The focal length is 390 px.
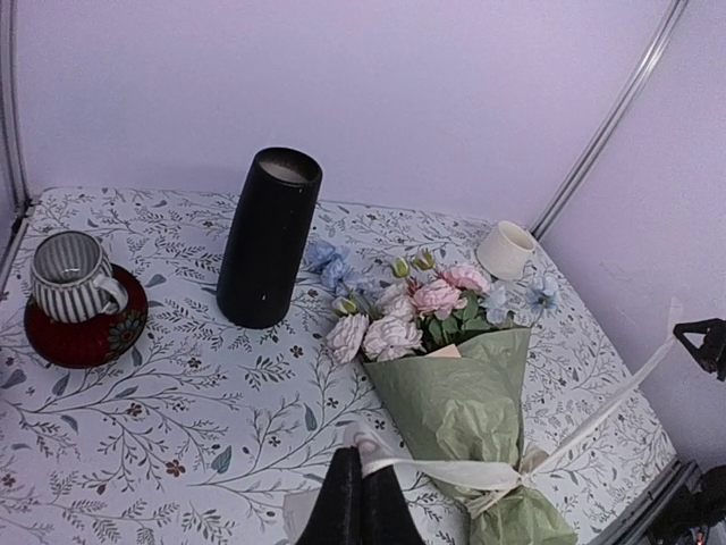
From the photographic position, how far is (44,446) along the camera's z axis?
0.265 meters

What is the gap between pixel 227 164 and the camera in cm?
60.4

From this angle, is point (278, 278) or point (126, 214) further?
point (126, 214)

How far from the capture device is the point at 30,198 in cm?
47.6

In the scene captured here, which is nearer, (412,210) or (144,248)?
(144,248)

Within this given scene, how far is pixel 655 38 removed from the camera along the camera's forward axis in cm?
62.4

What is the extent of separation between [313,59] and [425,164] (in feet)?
1.036

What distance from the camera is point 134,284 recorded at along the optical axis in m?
0.423

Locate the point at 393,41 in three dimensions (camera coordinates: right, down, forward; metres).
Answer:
(0.053, -0.355, 0.537)

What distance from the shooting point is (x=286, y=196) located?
1.145ft

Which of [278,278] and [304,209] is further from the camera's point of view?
[278,278]

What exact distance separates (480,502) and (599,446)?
0.317 metres

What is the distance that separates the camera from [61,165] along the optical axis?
18.94 inches

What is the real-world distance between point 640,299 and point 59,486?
106.9 cm

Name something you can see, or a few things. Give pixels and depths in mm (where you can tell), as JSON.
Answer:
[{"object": "red saucer", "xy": [91, 335], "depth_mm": 362}, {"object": "bouquet", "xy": [465, 397], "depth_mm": 394}, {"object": "striped grey cup", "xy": [68, 273], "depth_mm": 367}, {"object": "ribbon", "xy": [477, 471]}]

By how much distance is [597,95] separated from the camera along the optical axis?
28.63 inches

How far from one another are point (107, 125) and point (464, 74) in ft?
1.971

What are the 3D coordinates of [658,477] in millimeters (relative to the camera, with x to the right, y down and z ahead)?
(557, 390, 496)
